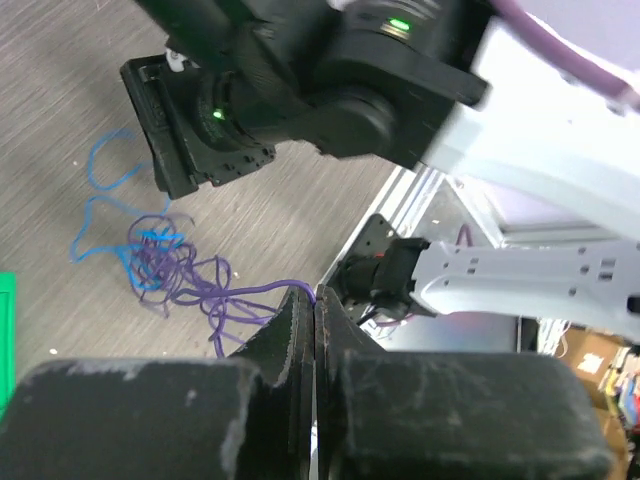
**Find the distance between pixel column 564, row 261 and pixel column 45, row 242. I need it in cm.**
About 43.6 cm.

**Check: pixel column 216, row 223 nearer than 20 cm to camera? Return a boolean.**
false

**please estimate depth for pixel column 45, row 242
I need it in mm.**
Its depth is about 348 mm.

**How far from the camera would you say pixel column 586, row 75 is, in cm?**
It's about 16.1 cm away.

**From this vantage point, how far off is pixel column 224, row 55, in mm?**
Depth: 192 mm.

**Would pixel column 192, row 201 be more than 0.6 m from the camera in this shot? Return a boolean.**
false

